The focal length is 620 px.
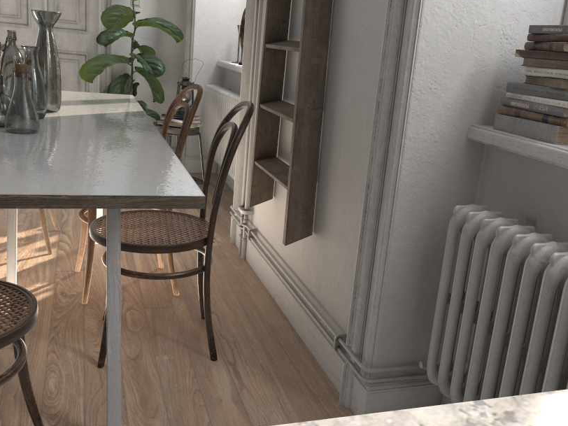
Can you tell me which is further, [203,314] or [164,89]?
[164,89]

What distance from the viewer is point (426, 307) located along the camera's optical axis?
1.90 m

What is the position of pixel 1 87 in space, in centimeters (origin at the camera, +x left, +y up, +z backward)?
(91, 40, -203)

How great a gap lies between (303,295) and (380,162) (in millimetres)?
789

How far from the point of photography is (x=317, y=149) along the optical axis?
2.31m

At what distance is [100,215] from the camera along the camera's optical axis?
10.7 ft

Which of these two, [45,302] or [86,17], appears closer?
[45,302]

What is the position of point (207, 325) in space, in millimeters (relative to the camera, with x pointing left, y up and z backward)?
(275, -405, -2244)

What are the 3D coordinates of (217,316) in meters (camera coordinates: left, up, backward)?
(0.28, -0.43, -2.61)

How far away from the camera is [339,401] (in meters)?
2.04

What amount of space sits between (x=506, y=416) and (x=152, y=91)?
5048 millimetres

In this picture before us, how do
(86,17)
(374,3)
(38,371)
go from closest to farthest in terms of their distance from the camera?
(374,3) < (38,371) < (86,17)

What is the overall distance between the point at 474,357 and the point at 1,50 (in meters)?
1.95

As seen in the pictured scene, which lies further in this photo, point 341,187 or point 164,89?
point 164,89

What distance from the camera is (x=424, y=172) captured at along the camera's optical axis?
1.77 m

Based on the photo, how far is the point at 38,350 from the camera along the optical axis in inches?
87.9

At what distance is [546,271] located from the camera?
1306 mm

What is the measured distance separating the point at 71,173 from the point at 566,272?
1.15m

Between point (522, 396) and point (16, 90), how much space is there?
1927 millimetres

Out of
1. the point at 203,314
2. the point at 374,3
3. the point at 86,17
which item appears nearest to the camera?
the point at 374,3

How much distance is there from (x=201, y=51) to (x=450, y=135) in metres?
3.65

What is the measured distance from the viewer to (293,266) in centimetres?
263

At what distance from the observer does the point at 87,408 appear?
1916 mm
